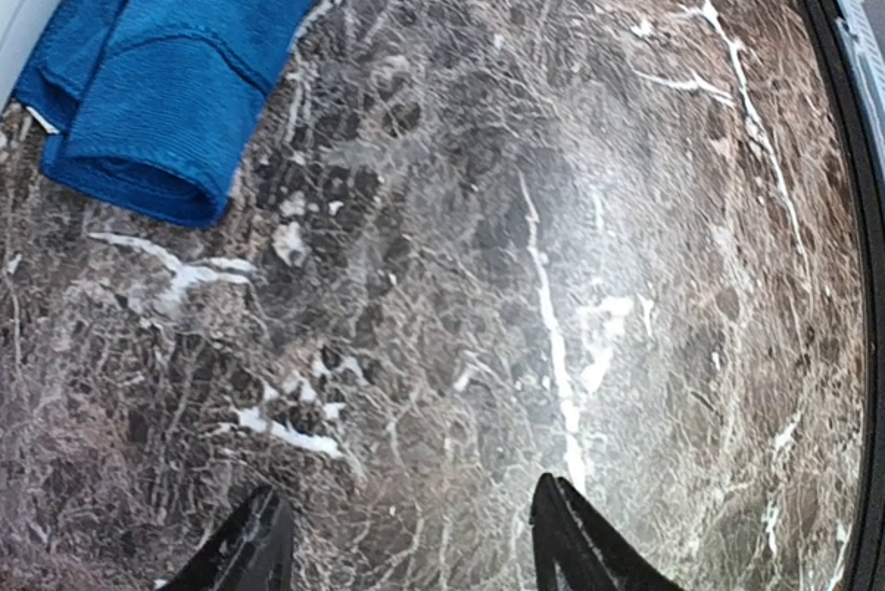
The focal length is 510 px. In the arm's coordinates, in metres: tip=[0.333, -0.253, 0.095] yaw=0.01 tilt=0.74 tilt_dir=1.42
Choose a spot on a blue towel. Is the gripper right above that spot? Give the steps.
Blue towel: at (153, 71)
Spot straight below the gripper: (380, 459)
Offset right in the image ~ -0.078 m
Offset up in the image ~ 0.120 m
Image right, in the arm's axes = (cos(yaw), sin(yaw)) = (cos(0.01), sin(0.01)) = (1.000, 0.010)
Image up, in the arm's axes = (-sin(yaw), cos(yaw)) = (-0.010, 1.000)
Move = offset right * image right + offset up * image up = -0.078 * (1.000, 0.010) + 0.120 * (-0.010, 1.000) = (-0.079, 0.119) m
New position = tip + move = (0.333, -0.253) + (-0.079, 0.119) = (0.254, -0.134) m
Distance to move = sqrt((-0.079)**2 + 0.119**2) = 0.143 m
Lined up (within 0.02 m)? 0.143 >= 0.02, so no
